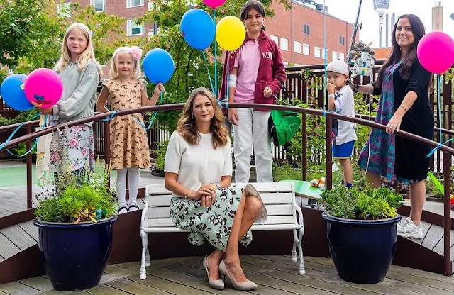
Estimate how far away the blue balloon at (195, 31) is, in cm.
380.1
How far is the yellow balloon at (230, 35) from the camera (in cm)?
368.0
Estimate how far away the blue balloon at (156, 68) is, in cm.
389.8
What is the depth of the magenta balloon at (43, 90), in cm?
310.0
